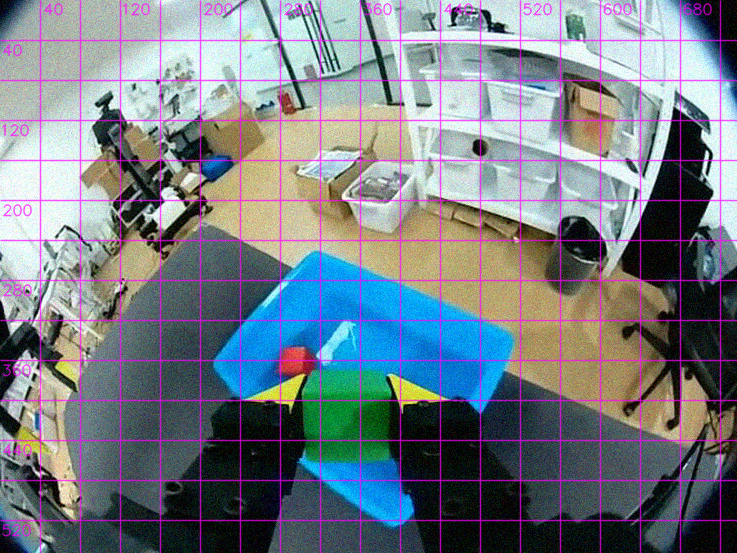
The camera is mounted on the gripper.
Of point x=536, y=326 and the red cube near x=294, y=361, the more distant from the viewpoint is point x=536, y=326.
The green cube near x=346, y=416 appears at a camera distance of 9.5cm.
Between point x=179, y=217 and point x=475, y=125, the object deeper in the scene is point x=179, y=217.
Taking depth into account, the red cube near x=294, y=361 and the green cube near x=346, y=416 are 18.0cm apart.
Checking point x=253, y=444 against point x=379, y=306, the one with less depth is point x=253, y=444.
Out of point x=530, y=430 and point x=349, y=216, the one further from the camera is point x=349, y=216.
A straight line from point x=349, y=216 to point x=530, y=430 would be 151.3cm long.
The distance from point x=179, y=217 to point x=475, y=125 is 217.5cm.
